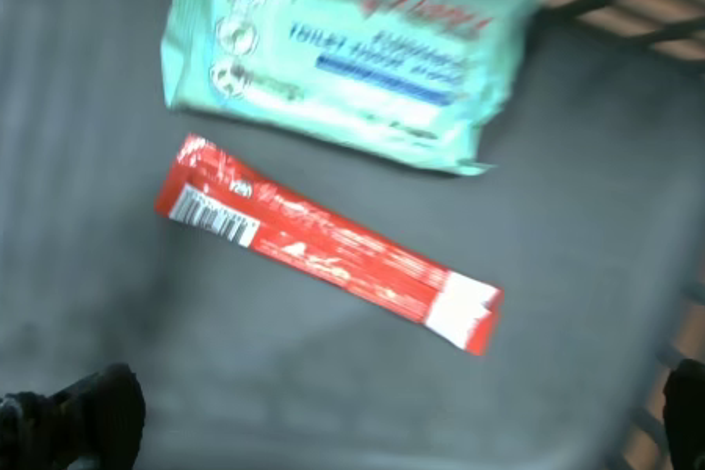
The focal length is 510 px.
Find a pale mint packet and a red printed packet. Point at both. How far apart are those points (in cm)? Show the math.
Pale mint packet: pixel (339, 44), depth ≈ 17.1 cm
Red printed packet: pixel (218, 196), depth ≈ 20.3 cm
Gap in the image plane ≈ 7.3 cm
Depth gap = 20.3 − 17.1 = 3.2 cm
Straight-line distance = √(gap in the image plane² + depth gap²) = √(7.3² + 3.2²) = 8.0 cm
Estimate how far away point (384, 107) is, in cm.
18.0
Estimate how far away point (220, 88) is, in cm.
17.4
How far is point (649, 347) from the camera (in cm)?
25.3
